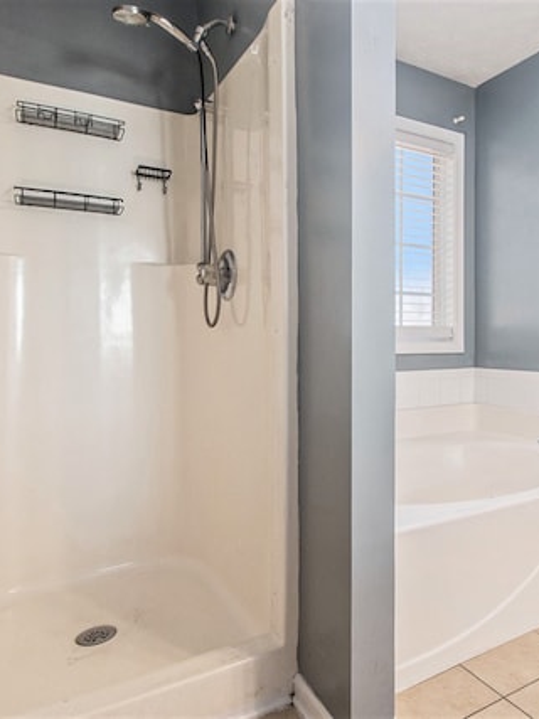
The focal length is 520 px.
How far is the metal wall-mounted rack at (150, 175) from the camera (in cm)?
207.2
